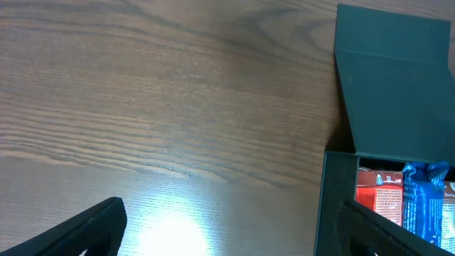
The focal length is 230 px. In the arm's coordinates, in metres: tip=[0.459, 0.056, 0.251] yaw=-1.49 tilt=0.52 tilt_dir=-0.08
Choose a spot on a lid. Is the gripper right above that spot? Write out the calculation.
Lid: pixel (397, 80)
Going straight down, the gripper lands at: (212, 160)
Offset right in the image ≈ 0.284 m
Offset up in the image ≈ 0.126 m
Image right, in the arm's axes = (cos(yaw), sin(yaw)) = (cos(-1.49), sin(-1.49)) = (0.081, -0.997)
Image up, in the arm's axes = (-sin(yaw), cos(yaw)) = (0.997, 0.081)
Move = offset right · image right + offset up · image up = 0.284 · (0.081, -0.997) + 0.126 · (0.997, 0.081) = (0.149, -0.273) m
Goal = tip + move = (0.459, 0.056) + (0.149, -0.273) = (0.608, -0.217) m
Length of the move = √(0.149² + (-0.273)²) = 0.311 m
Lined up (within 0.02 m)? 0.311 ≥ 0.02, so no
